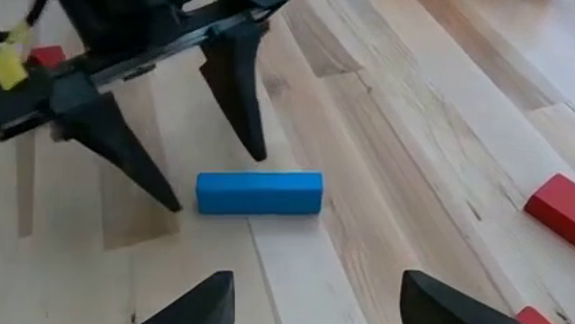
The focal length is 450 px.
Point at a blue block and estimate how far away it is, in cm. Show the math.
Location: (235, 193)
Opposite edges: (197, 193), (321, 193)
Apparent size = 321 - 197 = 124 px
Real size ~ 7.5 cm
Depth = focal length * real size / apparent size = 450 * 7.5 / 124 = 27.2 cm
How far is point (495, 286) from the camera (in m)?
0.248
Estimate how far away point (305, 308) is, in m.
0.244
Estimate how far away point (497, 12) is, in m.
0.411
